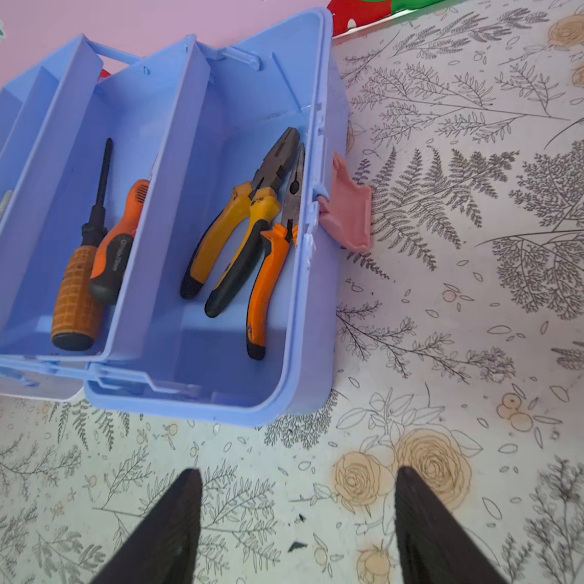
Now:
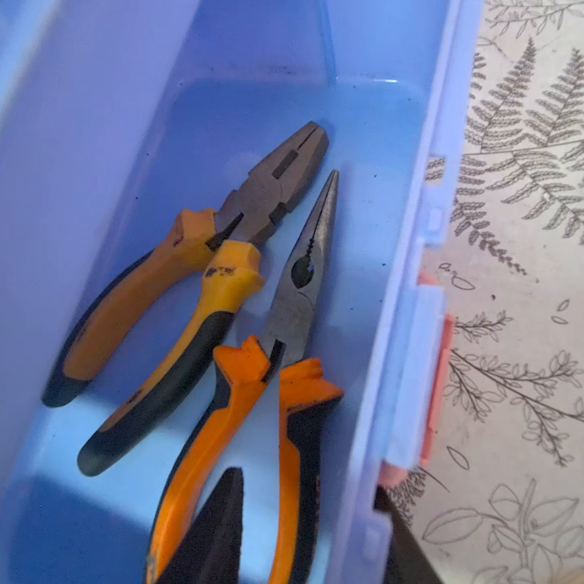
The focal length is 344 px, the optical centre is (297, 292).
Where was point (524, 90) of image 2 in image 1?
[389, 176]
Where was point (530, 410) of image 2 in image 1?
[390, 351]
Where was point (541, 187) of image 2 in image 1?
[397, 229]
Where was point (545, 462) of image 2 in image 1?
[397, 377]
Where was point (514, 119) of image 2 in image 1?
[384, 193]
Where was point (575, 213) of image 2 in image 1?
[414, 241]
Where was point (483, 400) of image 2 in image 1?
[367, 350]
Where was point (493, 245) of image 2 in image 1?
[373, 265]
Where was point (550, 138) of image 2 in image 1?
[402, 201]
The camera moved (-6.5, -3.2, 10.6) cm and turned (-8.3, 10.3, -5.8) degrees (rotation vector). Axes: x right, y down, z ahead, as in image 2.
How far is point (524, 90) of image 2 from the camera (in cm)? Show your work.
In image 1: (389, 176)
Lens distortion: small, but non-square pixels can throw off triangulation
Depth by eye ≈ 14.8 cm
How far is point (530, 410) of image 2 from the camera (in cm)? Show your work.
In image 1: (390, 351)
Lens distortion: small, but non-square pixels can throw off triangulation
Depth by eye ≈ 12.0 cm
